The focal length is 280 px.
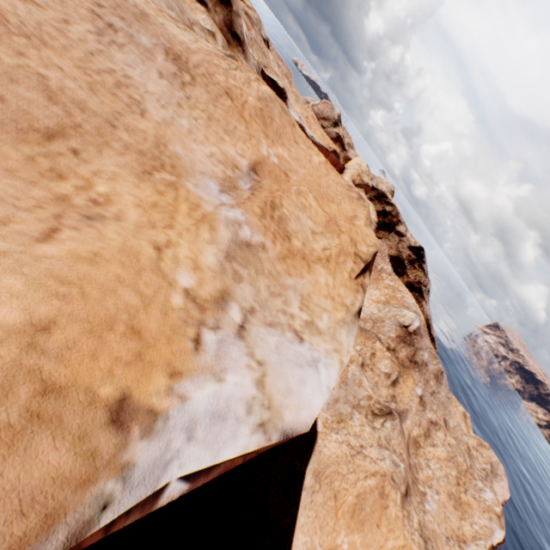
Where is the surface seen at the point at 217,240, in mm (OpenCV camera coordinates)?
(-952, -580, 4582)

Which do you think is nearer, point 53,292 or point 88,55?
point 53,292

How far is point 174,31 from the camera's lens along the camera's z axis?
279 inches

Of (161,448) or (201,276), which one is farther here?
(201,276)

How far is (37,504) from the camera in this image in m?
1.51

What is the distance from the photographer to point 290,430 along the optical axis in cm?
354

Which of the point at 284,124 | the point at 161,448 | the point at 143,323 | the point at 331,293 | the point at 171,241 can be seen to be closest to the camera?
the point at 161,448

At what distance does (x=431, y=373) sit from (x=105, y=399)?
25.4 m

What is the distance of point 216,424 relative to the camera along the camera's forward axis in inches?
116

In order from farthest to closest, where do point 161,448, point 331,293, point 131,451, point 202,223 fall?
1. point 331,293
2. point 202,223
3. point 161,448
4. point 131,451

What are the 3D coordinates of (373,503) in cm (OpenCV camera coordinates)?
(455, 1055, 1271)

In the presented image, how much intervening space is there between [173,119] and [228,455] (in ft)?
18.7

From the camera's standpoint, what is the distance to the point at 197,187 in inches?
189

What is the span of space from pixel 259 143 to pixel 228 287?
4.24m

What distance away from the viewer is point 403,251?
167 feet

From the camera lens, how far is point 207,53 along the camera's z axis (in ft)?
24.4

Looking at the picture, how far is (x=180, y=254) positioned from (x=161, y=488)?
2.64 metres

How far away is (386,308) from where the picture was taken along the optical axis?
23.3 m

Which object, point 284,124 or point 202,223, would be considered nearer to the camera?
point 202,223

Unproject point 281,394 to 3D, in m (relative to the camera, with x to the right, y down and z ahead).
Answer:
(0.09, 1.62, 3.71)

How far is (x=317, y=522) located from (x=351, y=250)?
39.2ft

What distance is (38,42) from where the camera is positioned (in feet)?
13.2

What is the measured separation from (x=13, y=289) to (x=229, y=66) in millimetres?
8100
